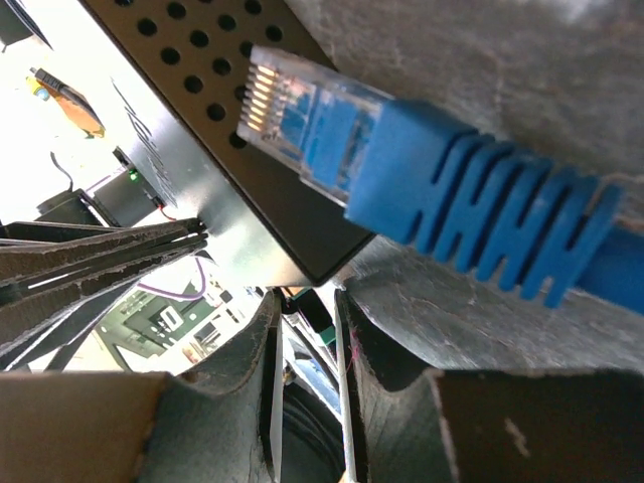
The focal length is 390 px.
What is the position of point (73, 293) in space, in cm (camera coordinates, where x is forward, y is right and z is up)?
(11.1, -7.0, -1.5)

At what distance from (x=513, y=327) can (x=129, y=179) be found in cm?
48.9

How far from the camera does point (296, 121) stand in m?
0.048

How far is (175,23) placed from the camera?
0.054 meters

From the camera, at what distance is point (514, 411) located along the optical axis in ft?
0.103

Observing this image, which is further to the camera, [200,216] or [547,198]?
[200,216]

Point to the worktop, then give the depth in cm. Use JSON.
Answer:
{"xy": [483, 60], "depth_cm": 4.1}

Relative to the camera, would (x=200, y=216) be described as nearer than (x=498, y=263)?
No

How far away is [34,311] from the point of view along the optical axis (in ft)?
0.349

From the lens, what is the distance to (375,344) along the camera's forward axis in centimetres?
9.1

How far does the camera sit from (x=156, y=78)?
54 mm

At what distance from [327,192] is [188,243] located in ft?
0.316

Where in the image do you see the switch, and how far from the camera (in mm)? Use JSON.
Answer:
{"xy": [201, 60], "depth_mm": 55}

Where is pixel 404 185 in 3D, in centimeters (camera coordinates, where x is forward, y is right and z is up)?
(3.8, 0.8, 0.5)

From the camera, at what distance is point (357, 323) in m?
0.106

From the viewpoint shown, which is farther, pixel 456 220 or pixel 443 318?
pixel 443 318

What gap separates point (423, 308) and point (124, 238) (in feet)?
0.295

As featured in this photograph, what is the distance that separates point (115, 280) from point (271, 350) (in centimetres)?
5.9

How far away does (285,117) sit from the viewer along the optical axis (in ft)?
0.160
